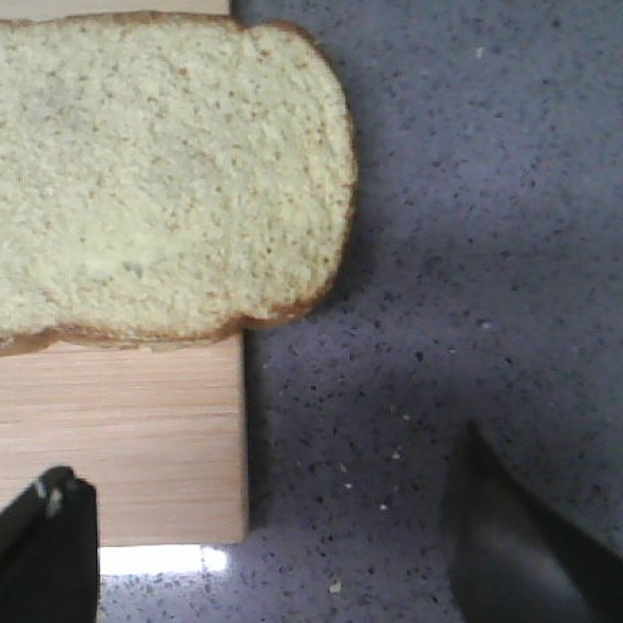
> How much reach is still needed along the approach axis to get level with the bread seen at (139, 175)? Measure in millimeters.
around 131 mm
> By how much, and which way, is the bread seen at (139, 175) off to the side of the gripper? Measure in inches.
left by 1.6 in
